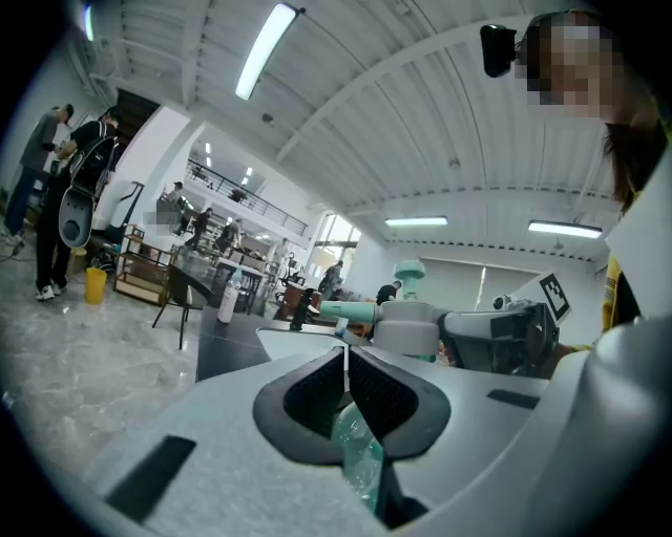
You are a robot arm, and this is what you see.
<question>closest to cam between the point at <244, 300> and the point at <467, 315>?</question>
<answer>The point at <467, 315></answer>
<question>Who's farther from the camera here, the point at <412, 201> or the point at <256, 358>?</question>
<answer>The point at <412, 201></answer>
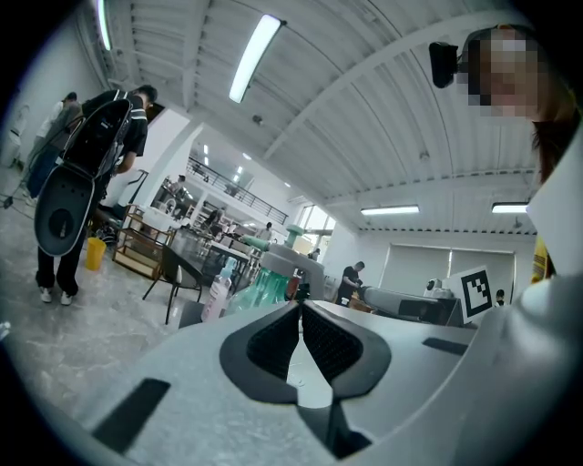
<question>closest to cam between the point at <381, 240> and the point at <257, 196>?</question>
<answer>The point at <381, 240></answer>
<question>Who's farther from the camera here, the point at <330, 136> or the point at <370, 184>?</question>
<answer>The point at <370, 184></answer>
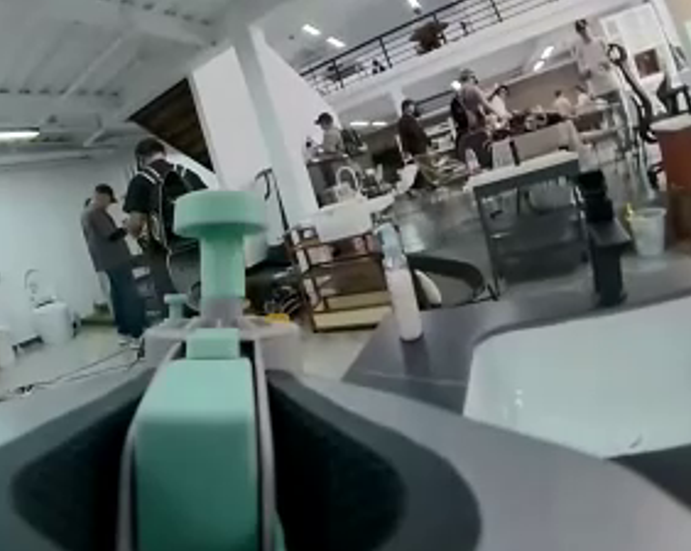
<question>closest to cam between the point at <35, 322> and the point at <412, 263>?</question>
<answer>The point at <412, 263></answer>
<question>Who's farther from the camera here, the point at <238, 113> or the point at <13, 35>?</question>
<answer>The point at <238, 113></answer>
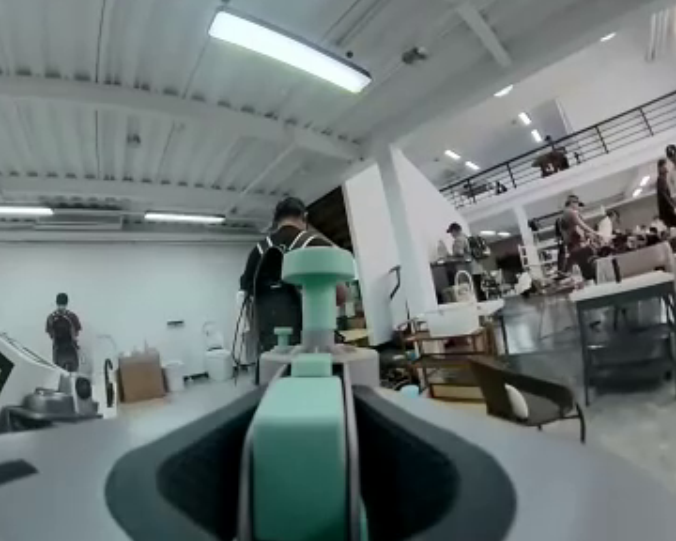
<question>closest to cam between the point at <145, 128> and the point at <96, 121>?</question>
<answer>The point at <96, 121></answer>
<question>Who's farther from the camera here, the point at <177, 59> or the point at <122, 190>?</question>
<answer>The point at <122, 190></answer>
